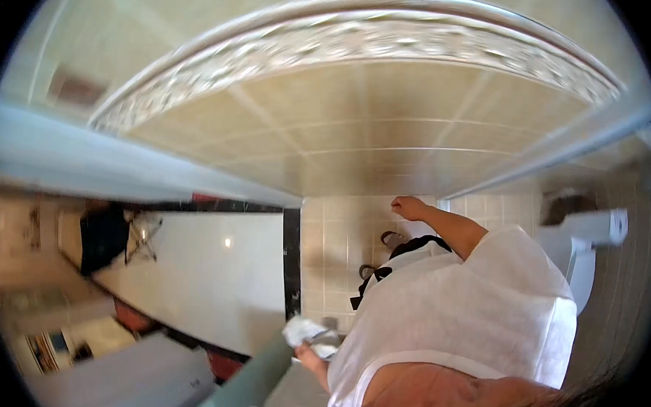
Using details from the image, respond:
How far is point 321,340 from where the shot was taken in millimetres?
568

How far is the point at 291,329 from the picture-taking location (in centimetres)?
62.2

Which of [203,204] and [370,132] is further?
[203,204]

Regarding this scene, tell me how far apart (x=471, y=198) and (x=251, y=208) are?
4.718 ft

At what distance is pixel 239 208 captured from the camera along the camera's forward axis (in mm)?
1518

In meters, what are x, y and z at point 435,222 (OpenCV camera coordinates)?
(0.265, 0.044, 0.503)

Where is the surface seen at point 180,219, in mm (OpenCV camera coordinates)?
(-1226, 128, 1643)

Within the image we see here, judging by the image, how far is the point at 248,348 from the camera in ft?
4.665

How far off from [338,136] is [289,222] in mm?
1071

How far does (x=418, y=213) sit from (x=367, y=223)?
813 mm

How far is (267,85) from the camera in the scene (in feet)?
0.817

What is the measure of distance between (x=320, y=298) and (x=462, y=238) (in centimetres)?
113.9

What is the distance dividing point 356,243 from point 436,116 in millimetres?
1109

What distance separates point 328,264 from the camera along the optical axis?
137.8 centimetres

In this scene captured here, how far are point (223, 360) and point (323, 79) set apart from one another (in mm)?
2152

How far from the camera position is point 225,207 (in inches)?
60.89

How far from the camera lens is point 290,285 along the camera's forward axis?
140.4cm

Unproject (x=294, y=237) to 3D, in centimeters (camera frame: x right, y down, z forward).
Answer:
(-19.8, 21.4, 142.7)

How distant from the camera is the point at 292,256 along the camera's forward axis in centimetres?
142.4
